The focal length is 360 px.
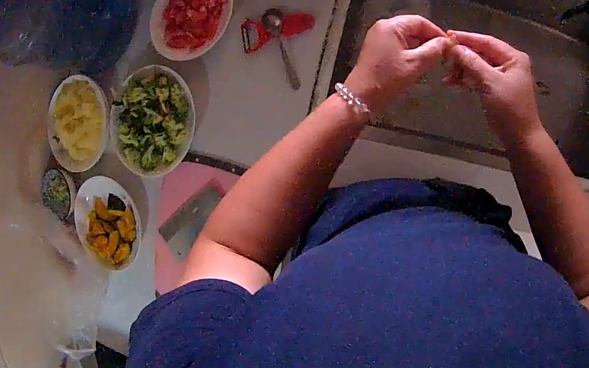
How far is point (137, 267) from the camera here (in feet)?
2.24

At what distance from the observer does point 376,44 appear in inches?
12.30

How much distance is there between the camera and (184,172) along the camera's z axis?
0.67 metres

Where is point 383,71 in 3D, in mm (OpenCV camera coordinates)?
(77, -101, 309)

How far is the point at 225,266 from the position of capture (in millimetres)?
304

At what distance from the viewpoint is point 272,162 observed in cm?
33.4

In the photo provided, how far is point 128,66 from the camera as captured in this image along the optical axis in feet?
2.04

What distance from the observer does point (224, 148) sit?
64.9 centimetres

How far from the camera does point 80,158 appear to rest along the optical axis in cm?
65.6

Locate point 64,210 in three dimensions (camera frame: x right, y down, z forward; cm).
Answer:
(-51.8, 5.6, 68.0)

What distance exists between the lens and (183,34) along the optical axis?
601 millimetres
